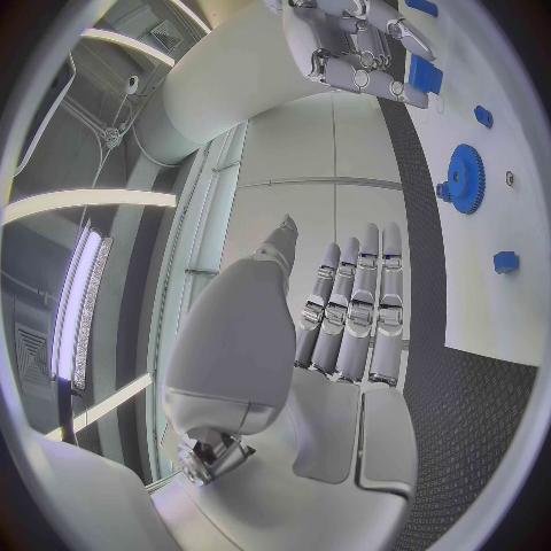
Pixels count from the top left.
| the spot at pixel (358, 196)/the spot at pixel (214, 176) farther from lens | spot at pixel (214, 176) |
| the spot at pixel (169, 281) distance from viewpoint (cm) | 151.0 |
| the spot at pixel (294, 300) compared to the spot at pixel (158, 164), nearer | spot at pixel (294, 300) |
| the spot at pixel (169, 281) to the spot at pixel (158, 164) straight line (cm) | 124.5 |
